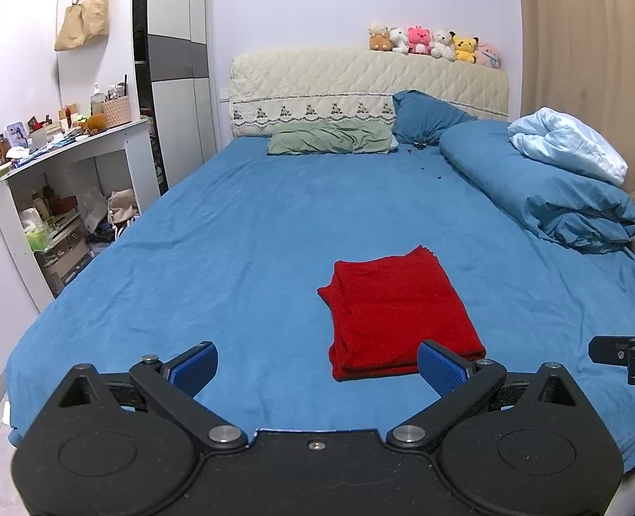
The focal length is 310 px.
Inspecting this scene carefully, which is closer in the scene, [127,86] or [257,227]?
[257,227]

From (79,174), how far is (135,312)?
1.048 m

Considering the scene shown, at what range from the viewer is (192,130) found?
167.0 cm

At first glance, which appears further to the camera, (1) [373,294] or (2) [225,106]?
(2) [225,106]

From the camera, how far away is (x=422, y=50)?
5.041ft

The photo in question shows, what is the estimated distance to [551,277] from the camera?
1.820 ft

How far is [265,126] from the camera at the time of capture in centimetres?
184.6

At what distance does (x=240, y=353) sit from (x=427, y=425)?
0.404 meters

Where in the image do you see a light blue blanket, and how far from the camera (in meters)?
[567,144], 0.666 meters

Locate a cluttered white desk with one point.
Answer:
(65, 150)

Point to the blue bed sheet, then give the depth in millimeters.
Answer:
[245, 242], 713 millimeters

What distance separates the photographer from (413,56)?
1563 mm

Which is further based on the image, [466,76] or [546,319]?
[466,76]

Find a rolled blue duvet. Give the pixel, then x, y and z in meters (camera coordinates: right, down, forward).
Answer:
[542,196], at (0.612, -0.174, 0.673)

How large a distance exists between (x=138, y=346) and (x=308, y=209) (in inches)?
22.86

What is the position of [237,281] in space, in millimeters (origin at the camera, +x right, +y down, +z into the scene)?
(-153, 45, 580)

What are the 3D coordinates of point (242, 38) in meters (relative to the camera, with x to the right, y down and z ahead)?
(-0.505, -1.509, 1.693)

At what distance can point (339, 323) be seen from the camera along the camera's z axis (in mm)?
467

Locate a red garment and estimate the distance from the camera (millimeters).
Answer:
(398, 311), 476 millimeters

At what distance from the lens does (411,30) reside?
58.56 inches

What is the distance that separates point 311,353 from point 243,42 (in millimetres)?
2112

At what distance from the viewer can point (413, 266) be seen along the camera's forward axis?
57.8cm
